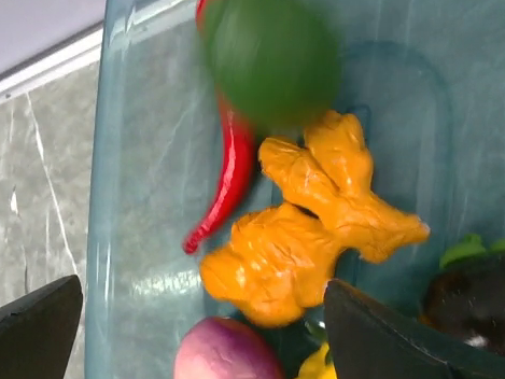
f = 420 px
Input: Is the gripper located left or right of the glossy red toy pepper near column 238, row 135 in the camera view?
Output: Left
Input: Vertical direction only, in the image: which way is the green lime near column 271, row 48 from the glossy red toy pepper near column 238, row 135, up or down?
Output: Up
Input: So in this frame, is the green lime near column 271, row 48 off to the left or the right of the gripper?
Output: Right
